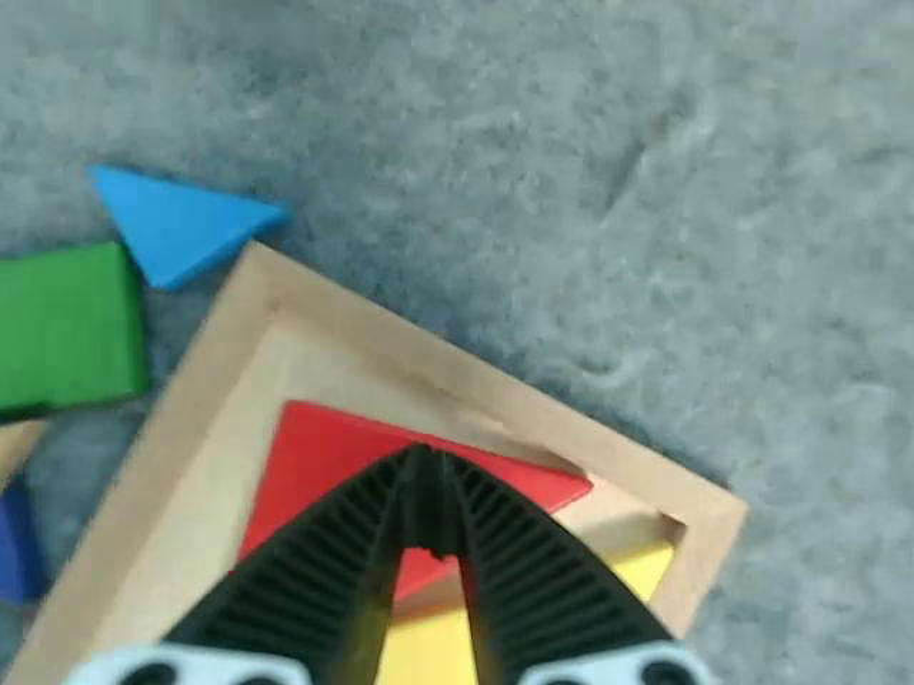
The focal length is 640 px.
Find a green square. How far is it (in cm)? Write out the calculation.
Position in the image: (72, 321)
Edges: (59, 251), (75, 404)
Apparent span = √((75 - 59)² + (404 - 251)²) = 154 px
Actual span ≈ 3.5 cm
Distance = focal length · actual span / apparent span = 640 · 3.5 / 154 = 14.5 cm
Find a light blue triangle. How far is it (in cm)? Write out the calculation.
Position in the image: (179, 229)
Edges: (166, 288), (191, 185)
Apparent span = √((191 - 166)² + (288 - 185)²) = 106 px
Actual span ≈ 2.4 cm
Distance = focal length · actual span / apparent span = 640 · 2.4 / 106 = 14.5 cm
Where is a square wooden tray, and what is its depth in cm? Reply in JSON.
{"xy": [283, 336], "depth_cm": 14.9}
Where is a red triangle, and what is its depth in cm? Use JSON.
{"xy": [322, 445], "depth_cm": 13.8}
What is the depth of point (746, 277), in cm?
14.5
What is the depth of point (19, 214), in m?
0.16
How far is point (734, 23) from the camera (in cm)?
15.2
